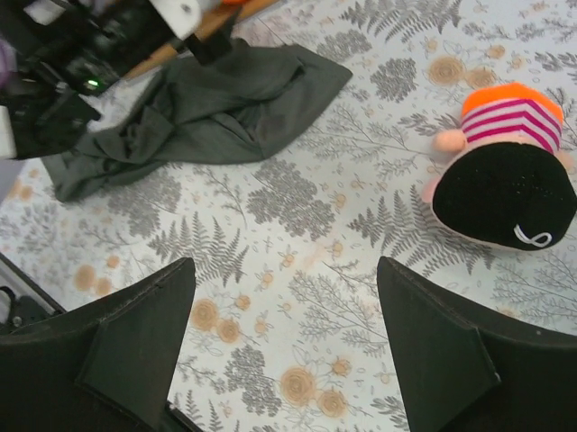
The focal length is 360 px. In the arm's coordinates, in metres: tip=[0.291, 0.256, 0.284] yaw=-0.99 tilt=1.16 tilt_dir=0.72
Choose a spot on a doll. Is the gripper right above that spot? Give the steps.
Doll: pixel (503, 193)
Where the gripper would land: (362, 298)
Error right in the image ≈ 0.131 m
Error up in the image ≈ 0.078 m
Image right, in the arm's axes = (cos(yaw), sin(yaw)) = (cos(-0.99), sin(-0.99)) = (0.549, -0.836)
Image up, in the arm's axes = (-sin(yaw), cos(yaw)) = (0.836, 0.549)
Move = error right * image right + error up * image up = 0.131 * (0.549, -0.836) + 0.078 * (0.836, 0.549) = (0.137, -0.067) m
New position = tip + move = (0.291, 0.256) + (0.137, -0.067) = (0.428, 0.189) m
Distance to move = sqrt(0.137^2 + (-0.067)^2) = 0.153 m
Lined up (within 0.02 m)? 0.153 >= 0.02, so no
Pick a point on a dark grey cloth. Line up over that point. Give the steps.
Dark grey cloth: pixel (235, 110)
Where the gripper would land: (362, 298)
Error right in the image ≈ -0.159 m
Error up in the image ≈ 0.259 m
Image right, in the arm's axes = (cos(yaw), sin(yaw)) = (cos(-0.99), sin(-0.99)) = (0.549, -0.836)
Image up, in the arm's axes = (-sin(yaw), cos(yaw)) = (0.836, 0.549)
Move = error right * image right + error up * image up = -0.159 * (0.549, -0.836) + 0.259 * (0.836, 0.549) = (0.129, 0.275) m
New position = tip + move = (0.291, 0.256) + (0.129, 0.275) = (0.420, 0.531) m
Distance to move = sqrt(0.129^2 + 0.275^2) = 0.304 m
Lined up to begin with (within 0.02 m)? 0.304 >= 0.02, so no
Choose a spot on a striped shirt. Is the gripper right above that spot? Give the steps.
Striped shirt: pixel (526, 117)
Where the gripper would land: (362, 298)
Error right in the image ≈ 0.165 m
Error up in the image ≈ 0.155 m
Image right, in the arm's axes = (cos(yaw), sin(yaw)) = (cos(-0.99), sin(-0.99)) = (0.549, -0.836)
Image up, in the arm's axes = (-sin(yaw), cos(yaw)) = (0.836, 0.549)
Move = error right * image right + error up * image up = 0.165 * (0.549, -0.836) + 0.155 * (0.836, 0.549) = (0.220, -0.053) m
New position = tip + move = (0.291, 0.256) + (0.220, -0.053) = (0.511, 0.203) m
Distance to move = sqrt(0.220^2 + (-0.053)^2) = 0.226 m
Lined up (within 0.02 m)? 0.226 >= 0.02, so no
